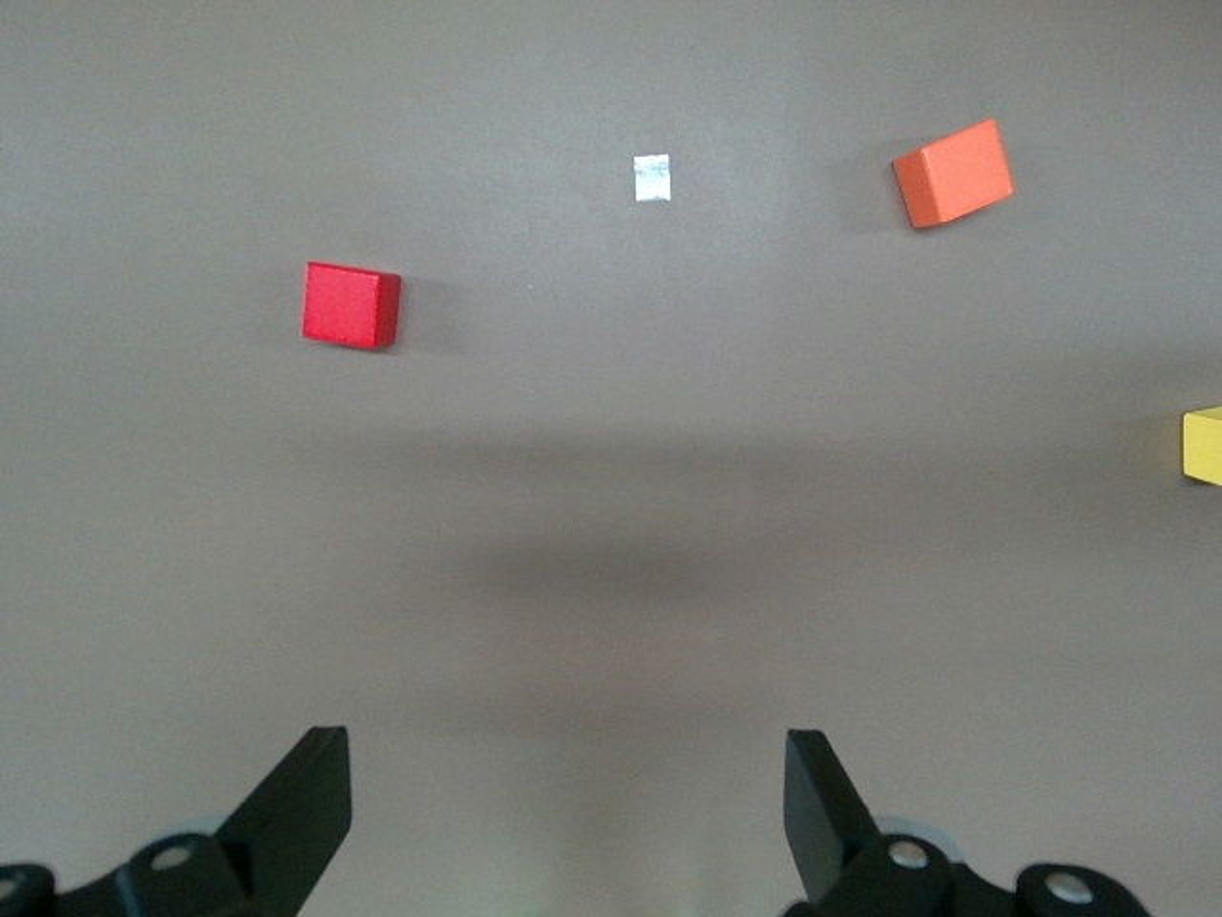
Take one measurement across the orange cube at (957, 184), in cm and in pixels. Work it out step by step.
Actual size ≈ 4.9 cm
Edge pixels: (939, 140), (969, 212)
Size in the image = √((969 - 939)² + (212 - 140)²) = 78 px
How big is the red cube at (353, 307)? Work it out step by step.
Actual size ≈ 6.0 cm
Edge pixels: (305, 301), (398, 314)
Size in the image = √((398 - 305)² + (314 - 301)²) = 94 px
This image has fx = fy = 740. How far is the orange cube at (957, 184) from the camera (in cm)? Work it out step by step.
Depth = focal length · actual size / size in the image = 740 · 4.9 / 78 = 46.5 cm
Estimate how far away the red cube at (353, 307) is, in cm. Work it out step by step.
Depth = focal length · actual size / size in the image = 740 · 6.0 / 94 = 47.2 cm
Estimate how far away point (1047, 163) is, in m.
0.506
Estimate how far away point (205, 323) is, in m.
0.525
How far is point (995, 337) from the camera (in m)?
0.536
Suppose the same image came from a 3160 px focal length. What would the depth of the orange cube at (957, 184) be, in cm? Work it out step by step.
Depth = focal length · actual size / size in the image = 3160 · 4.9 / 78 = 198.5 cm
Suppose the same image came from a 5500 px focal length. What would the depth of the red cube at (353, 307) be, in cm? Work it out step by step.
Depth = focal length · actual size / size in the image = 5500 · 6.0 / 94 = 351.1 cm
